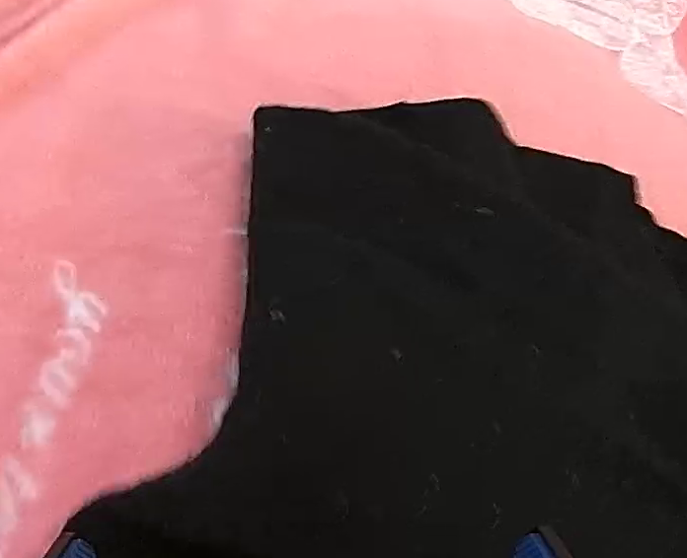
At what distance from the camera does the black garment at (453, 407) appear? (Unit: centimeters) Number only. 15.3
At what distance from the camera does the spot at (328, 487) appear? (Unit: centimeters) Number only. 13.1
At what distance from the camera does the spot at (266, 125) appear? (Unit: centimeters) Number only. 20.4
At what distance from the camera does the spot at (393, 258) appear? (Unit: centimeters) Number only. 17.8
At what distance from the camera does the spot at (516, 403) appear? (Unit: centimeters) Number only. 15.8
At what distance from the camera does the spot at (610, 226) appear? (Unit: centimeters) Number only. 22.7
please estimate depth for the spot at (469, 519)
(Unit: centimeters) Number only. 13.5
Depth to the spot at (487, 283), please. (Unit: centimeters) Number only. 18.2
